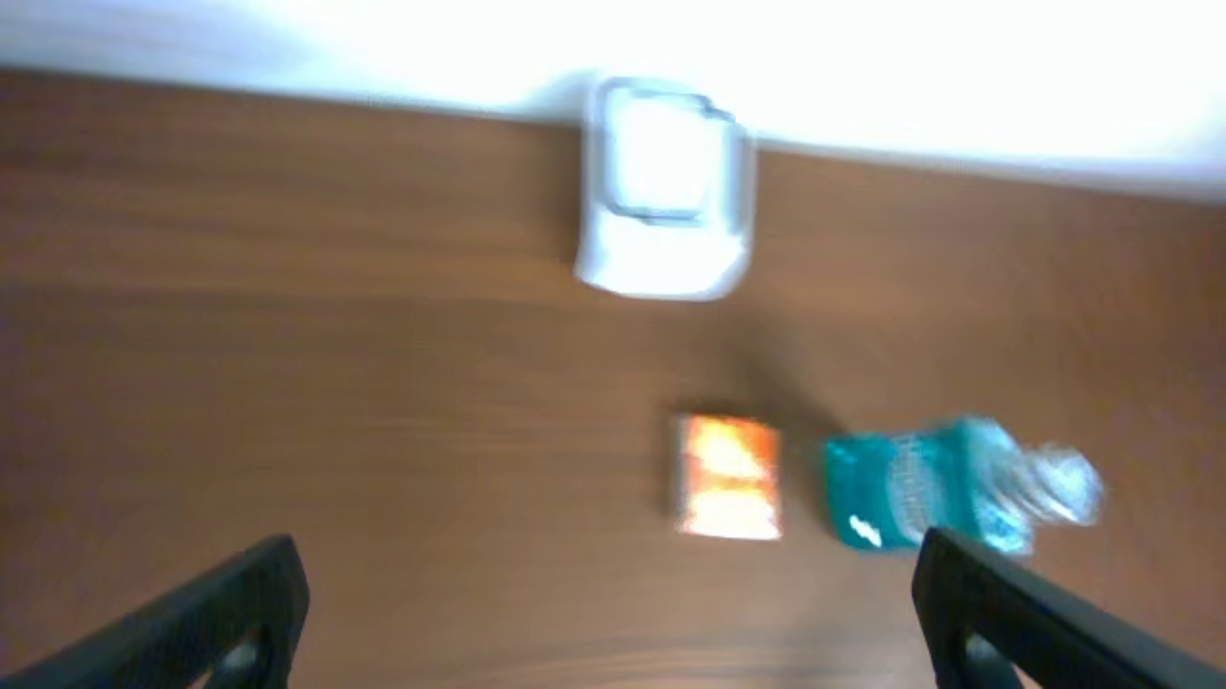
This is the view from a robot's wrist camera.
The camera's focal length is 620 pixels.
Can you estimate how wide the small box at x=730, y=446 actually is? [cm] Number only.
6.6

The small box at x=730, y=446 and the blue bottle at x=951, y=475: distance? [cm] Number only.
12.8

Could you figure out which of the blue bottle at x=951, y=475 and the small box at x=730, y=446 is farther away?
small box

